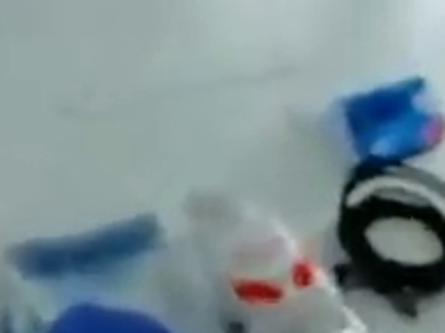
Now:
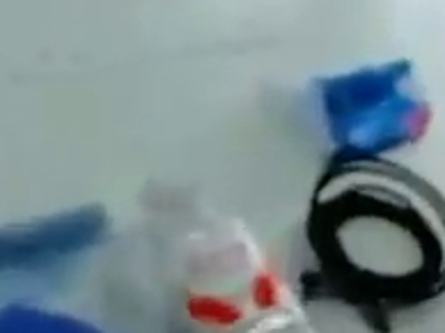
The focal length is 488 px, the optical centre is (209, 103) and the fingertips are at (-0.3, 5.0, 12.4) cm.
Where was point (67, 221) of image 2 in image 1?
[123, 230]
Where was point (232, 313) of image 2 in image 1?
[275, 292]
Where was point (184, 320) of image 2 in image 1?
[233, 304]
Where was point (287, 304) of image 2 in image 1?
[323, 285]
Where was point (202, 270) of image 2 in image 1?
[246, 257]
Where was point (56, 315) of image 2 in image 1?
[119, 310]
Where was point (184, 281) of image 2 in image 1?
[231, 271]
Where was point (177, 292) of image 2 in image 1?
[225, 282]
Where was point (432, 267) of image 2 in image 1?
out of view
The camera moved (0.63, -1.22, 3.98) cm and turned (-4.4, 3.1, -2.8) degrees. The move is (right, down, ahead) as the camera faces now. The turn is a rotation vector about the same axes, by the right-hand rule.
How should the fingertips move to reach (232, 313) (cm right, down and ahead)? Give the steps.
Same point in image 1: (275, 292)
Lens distortion: noticeable, but triangulation still works here
Corrected for the turn = (275, 292) rotated by (4.4, -3.1, 2.8) degrees = (239, 251)
Parallax in y = 251 - 313 = -62 px
Pixels from centre = 251 - 103 = 148 px
Depth = (focal length * move down - pixels from centre * move ahead) / parallax = (488 * (-1.22) - 148 * 3.98) / (-62) = (-595.36 - 589.04) / (-62) = -1184.4 / (-62) = 19.1 cm
Right of the camera ~ 1.0 cm
Down from the camera ~ 8.7 cm
From the fingertips = (right, down, depth) - fingertips = (1.0, 8.7, 19.1) - (-0.3, 5.0, 12.4) = (1.3, 3.7, 6.7) cm
If I closed now, would that point be between the fingertips? no
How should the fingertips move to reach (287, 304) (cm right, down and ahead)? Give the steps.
Same point in image 1: (323, 285)
Lens distortion: noticeable, but triangulation still works here
Corrected for the turn = (323, 285) rotated by (4.4, -3.1, 2.8) degrees = (285, 246)
Parallax in y = 246 - 304 = -58 px
Pixels from centre = 246 - 103 = 143 px
Depth = (focal length * move down - pixels from centre * move ahead) / parallax = (488 * (-1.22) - 143 * 3.98) / (-58) = (-595.36 - 569.14) / (-58) = -1164.5 / (-58) = 20.1 cm
Right of the camera ~ 3.4 cm
Down from the camera ~ 8.8 cm
From the fingertips = (right, down, depth) - fingertips = (3.4, 8.8, 20.1) - (-0.3, 5.0, 12.4) = (3.7, 3.8, 7.7) cm
If I closed now, would that point be between the fingertips? no
